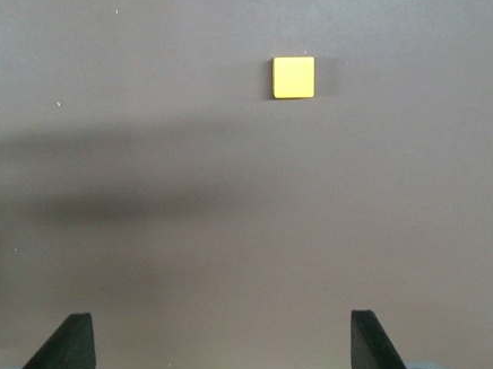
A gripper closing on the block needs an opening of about 5.6 cm.
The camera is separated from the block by 57.2 cm.
